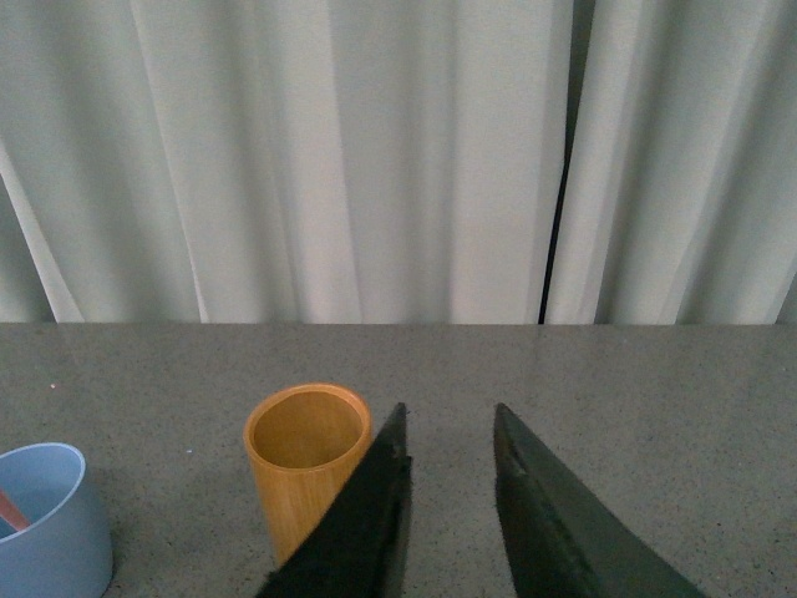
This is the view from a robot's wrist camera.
- left/right shift for the blue cup at (59,557): 20.7 cm to the left
- axial distance tip to the pink chopstick at (13,516): 10.6 cm
- shift to point the gripper at the pink chopstick at (13,516): 22.8 cm to the left, 17.5 cm down
- the blue cup at (59,557) along-axis offset from the gripper tips: 9.8 cm
